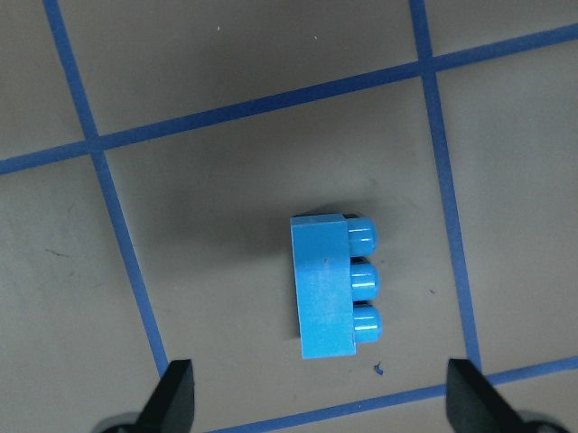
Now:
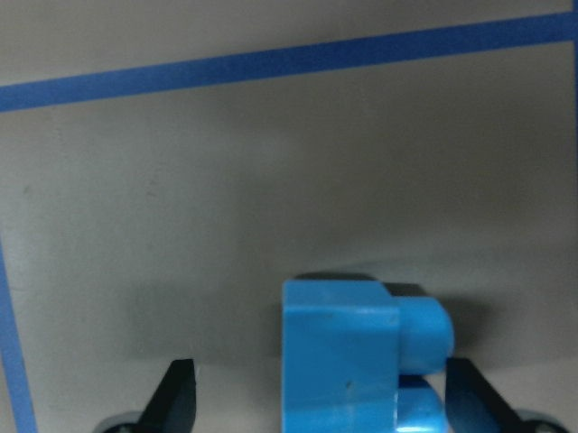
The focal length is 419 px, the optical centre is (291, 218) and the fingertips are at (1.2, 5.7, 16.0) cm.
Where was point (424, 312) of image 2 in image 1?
[360, 222]
